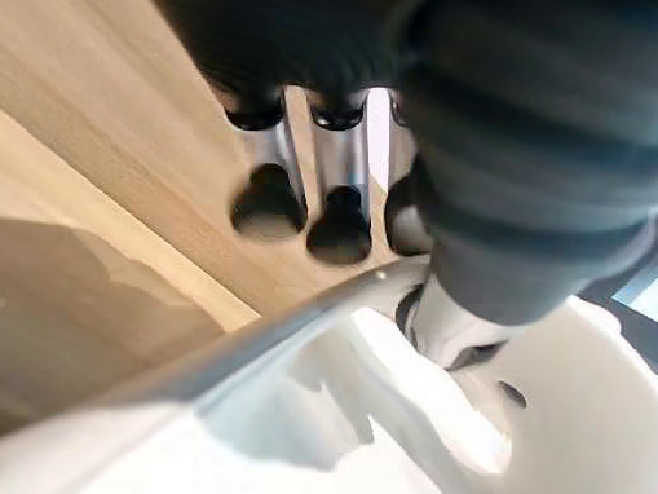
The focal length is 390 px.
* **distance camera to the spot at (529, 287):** 2.4 inches
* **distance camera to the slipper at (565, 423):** 6.1 inches
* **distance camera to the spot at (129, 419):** 5.9 inches
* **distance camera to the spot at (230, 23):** 2.6 inches
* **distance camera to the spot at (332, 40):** 2.6 inches
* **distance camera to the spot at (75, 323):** 5.5 inches
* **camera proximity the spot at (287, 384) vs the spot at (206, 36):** the spot at (206, 36)
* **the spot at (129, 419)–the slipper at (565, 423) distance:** 7.0 inches
